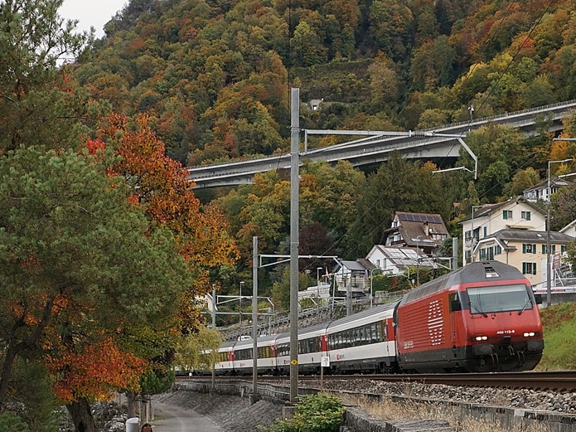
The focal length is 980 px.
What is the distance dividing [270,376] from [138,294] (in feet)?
156

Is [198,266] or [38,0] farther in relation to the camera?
[198,266]

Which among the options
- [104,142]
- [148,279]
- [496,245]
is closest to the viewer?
[148,279]

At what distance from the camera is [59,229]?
17919 mm

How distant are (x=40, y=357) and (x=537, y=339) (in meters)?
14.2

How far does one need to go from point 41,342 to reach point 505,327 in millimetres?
13072

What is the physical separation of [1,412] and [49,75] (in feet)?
23.0

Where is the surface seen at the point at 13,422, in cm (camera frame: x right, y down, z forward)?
(-516, 388, 1796)

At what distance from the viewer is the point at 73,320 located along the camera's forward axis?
21167 millimetres

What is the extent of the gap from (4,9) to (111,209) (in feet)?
16.6

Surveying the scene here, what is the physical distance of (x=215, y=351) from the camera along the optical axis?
181ft

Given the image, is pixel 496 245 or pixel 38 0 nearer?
pixel 38 0

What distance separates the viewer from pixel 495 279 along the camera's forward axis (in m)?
28.0

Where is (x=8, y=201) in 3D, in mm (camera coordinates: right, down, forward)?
(-5220, -269, 17973)

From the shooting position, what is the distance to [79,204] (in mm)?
18303

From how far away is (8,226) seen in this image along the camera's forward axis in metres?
18.2

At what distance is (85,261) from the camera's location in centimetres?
1820

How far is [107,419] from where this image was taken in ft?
183

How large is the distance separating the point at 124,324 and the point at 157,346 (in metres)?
10.4

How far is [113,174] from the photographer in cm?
2689

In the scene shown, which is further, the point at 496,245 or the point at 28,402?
the point at 496,245

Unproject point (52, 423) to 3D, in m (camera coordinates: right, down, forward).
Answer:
(-5.04, 4.44, 20.52)

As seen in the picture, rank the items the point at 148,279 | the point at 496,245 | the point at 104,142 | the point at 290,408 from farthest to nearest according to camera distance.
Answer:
the point at 496,245
the point at 104,142
the point at 290,408
the point at 148,279
